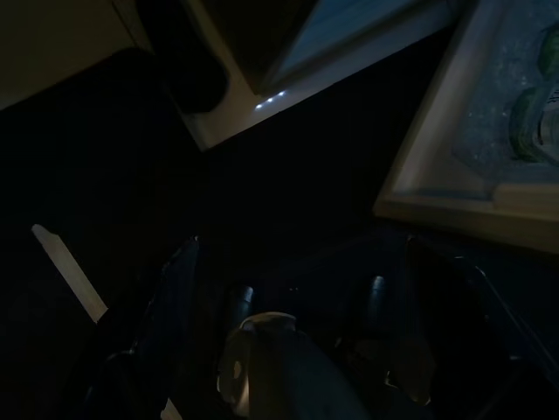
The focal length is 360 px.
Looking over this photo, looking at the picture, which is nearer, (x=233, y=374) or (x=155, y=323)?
(x=155, y=323)

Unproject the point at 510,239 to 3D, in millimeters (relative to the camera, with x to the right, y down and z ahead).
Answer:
(189, 25, 294)

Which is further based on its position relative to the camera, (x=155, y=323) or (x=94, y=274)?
(x=94, y=274)

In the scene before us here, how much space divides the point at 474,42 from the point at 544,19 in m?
0.25

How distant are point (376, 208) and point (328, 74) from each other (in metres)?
0.24

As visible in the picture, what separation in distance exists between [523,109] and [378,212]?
1.226 ft

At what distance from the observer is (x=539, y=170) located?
242 millimetres

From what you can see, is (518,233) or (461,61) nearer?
(518,233)

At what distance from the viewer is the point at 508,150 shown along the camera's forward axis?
258 mm

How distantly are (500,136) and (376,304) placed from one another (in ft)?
1.46

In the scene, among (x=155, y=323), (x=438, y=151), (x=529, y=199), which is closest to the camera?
(x=155, y=323)

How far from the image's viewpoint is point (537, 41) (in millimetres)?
263

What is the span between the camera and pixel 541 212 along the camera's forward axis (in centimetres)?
25.8

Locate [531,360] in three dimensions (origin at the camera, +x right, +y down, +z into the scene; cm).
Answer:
(4.4, 2.7, 6.3)

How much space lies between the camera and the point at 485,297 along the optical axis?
2.90 inches

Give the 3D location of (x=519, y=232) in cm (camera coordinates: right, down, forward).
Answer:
(18.9, 1.8, 28.3)

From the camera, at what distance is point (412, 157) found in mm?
534

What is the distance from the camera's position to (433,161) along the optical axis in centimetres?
49.4

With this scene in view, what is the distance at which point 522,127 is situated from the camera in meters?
0.24

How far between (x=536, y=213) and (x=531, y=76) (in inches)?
3.89

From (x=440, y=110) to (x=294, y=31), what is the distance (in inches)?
10.77

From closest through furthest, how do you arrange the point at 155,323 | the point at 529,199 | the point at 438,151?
the point at 155,323 < the point at 529,199 < the point at 438,151

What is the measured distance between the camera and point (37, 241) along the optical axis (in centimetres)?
56.1
